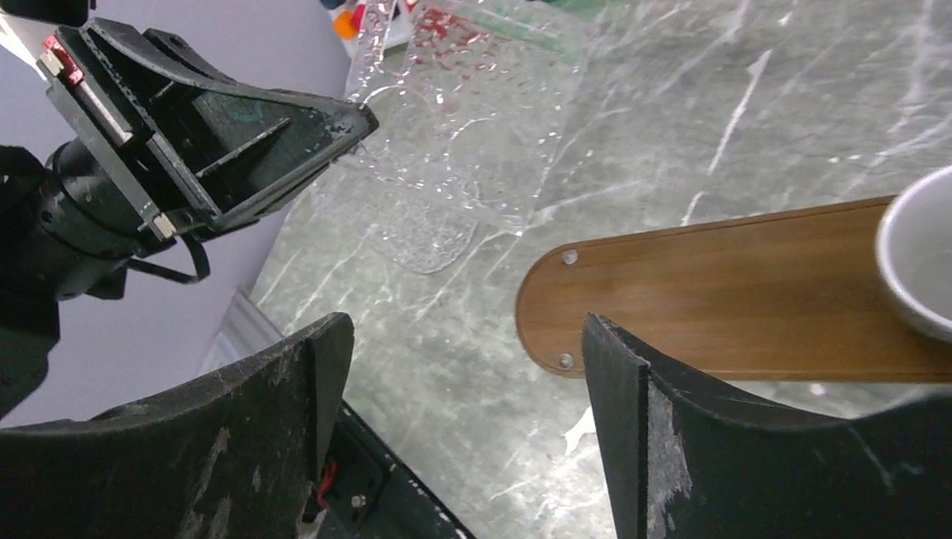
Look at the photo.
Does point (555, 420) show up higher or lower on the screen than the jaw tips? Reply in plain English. In the shot, point (555, 420) appears lower than the jaw tips.
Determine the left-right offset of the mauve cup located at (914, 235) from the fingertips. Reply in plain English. 7 inches to the right, roughly.
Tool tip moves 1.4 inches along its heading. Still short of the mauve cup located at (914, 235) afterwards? yes
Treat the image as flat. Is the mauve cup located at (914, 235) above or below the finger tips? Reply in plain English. The mauve cup located at (914, 235) appears above the finger tips in the image.
